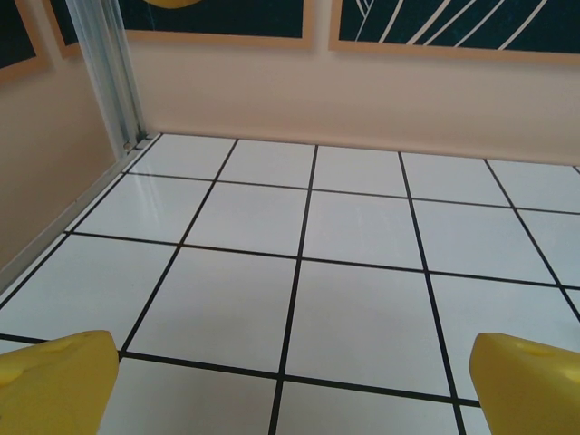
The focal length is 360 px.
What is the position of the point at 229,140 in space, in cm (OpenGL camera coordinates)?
(-7.3, 10.0, -45.0)

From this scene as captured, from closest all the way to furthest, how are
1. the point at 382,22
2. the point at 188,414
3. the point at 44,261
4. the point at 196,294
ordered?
the point at 188,414 < the point at 196,294 < the point at 44,261 < the point at 382,22

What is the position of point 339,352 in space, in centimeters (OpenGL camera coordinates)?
(3.2, -8.3, -22.3)

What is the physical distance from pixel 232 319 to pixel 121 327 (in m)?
0.072

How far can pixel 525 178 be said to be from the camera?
0.389 metres

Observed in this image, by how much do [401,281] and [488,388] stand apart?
0.611 ft

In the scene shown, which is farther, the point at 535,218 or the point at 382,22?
the point at 382,22

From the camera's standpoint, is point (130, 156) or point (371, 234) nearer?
point (371, 234)

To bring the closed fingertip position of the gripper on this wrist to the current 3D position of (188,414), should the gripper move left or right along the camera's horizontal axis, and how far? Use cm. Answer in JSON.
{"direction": "left", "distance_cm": 5.5}

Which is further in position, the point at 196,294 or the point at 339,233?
the point at 339,233

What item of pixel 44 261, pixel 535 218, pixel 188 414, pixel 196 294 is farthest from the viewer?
pixel 535 218

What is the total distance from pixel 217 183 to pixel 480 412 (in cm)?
29.0

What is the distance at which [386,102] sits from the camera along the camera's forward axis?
1.437ft

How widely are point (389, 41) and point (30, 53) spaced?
1.209 feet

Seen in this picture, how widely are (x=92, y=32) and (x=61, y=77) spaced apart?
0.069 m

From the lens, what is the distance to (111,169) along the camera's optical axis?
41.5 cm

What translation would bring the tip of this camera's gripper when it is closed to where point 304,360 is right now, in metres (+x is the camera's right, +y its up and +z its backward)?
(0.009, -0.052, -0.125)

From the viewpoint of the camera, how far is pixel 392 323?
0.789 ft

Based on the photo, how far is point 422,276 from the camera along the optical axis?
275 millimetres

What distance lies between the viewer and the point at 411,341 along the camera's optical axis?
230 millimetres

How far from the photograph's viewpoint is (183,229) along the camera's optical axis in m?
0.313

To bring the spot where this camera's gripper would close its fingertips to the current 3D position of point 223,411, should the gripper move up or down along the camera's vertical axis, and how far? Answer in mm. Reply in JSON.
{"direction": "down", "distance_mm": 70}

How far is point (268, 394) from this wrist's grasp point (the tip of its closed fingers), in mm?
126

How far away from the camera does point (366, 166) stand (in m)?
0.404

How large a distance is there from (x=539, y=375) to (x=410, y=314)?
182mm

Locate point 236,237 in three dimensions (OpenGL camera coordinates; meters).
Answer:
(-0.044, -0.016, -0.306)

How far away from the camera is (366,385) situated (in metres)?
0.207
